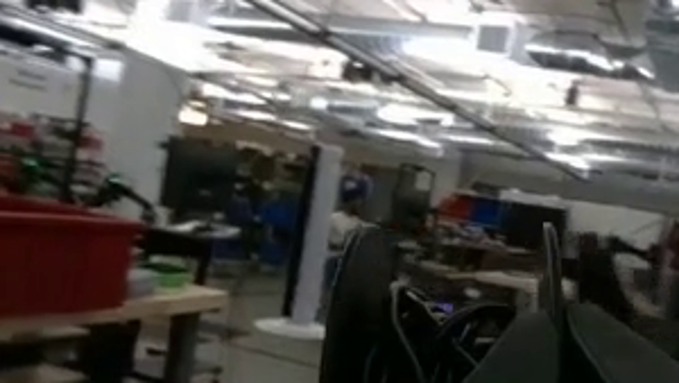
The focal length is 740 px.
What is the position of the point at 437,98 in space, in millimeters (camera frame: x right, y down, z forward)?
(812, -755, 5973)

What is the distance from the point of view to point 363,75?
20.296ft

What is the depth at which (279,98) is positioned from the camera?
6304 mm

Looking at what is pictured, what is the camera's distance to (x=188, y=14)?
605.8cm

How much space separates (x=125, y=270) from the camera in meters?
1.808

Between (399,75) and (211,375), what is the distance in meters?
2.751

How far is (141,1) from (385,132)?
213.0cm

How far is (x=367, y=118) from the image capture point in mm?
6342

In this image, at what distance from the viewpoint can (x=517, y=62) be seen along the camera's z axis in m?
5.588

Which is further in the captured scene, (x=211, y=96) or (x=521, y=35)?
(x=211, y=96)

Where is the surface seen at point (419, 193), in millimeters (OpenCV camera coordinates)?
(680, 21, 6108)

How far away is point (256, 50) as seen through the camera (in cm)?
623.1

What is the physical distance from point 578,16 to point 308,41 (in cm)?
215.3

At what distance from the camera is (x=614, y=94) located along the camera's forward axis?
5.554 meters

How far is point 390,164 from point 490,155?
2.755ft

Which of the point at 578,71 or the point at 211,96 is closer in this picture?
the point at 578,71

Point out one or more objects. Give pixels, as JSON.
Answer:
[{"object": "dark disc", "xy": [358, 352]}]
